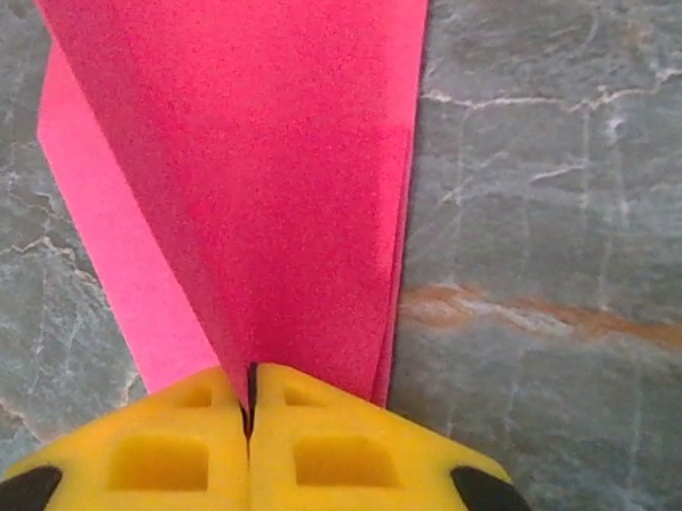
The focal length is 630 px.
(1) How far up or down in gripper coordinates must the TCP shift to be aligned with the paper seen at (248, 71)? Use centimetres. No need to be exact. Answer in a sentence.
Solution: In the gripper's frame, the vertical correction needed to align with the paper seen at (248, 71) is 4 centimetres up.
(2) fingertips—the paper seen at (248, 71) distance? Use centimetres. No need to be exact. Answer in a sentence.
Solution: The paper seen at (248, 71) is located 5 centimetres from the end effector's fingertips.
